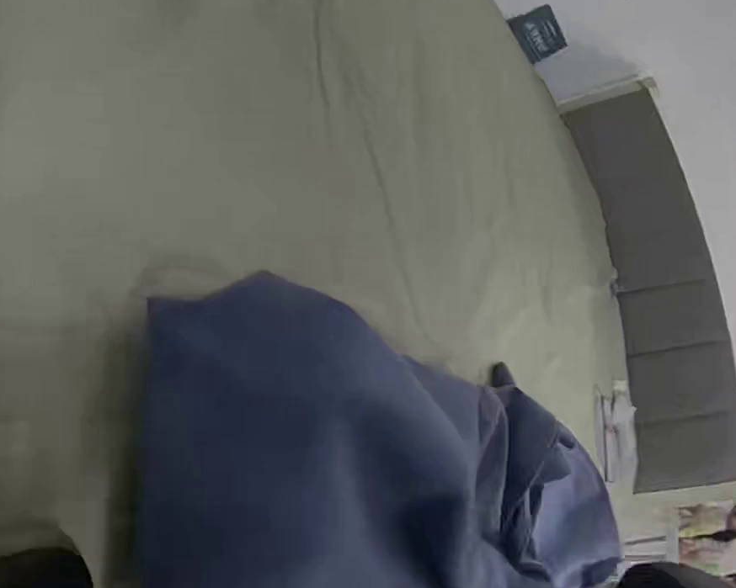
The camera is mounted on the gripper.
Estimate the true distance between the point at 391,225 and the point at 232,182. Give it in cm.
9.9 centimetres.

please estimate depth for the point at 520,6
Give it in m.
1.108 metres.

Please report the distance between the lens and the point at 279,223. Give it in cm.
16.0 centimetres.

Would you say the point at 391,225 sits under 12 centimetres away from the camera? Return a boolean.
False

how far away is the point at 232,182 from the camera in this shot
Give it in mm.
145 millimetres.

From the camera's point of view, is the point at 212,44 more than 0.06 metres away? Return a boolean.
True

